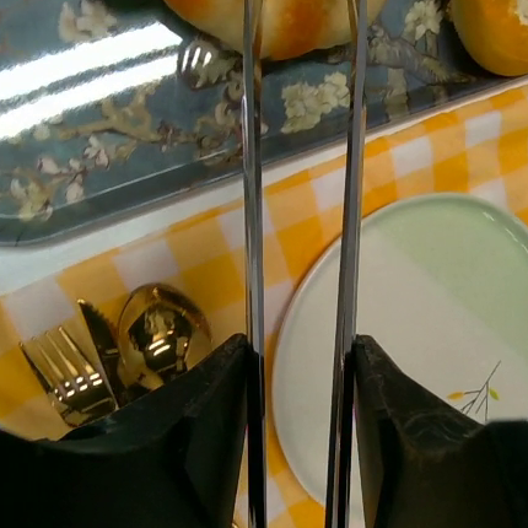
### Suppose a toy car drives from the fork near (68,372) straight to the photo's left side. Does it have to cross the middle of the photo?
no

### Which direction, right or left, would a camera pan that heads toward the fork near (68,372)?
left

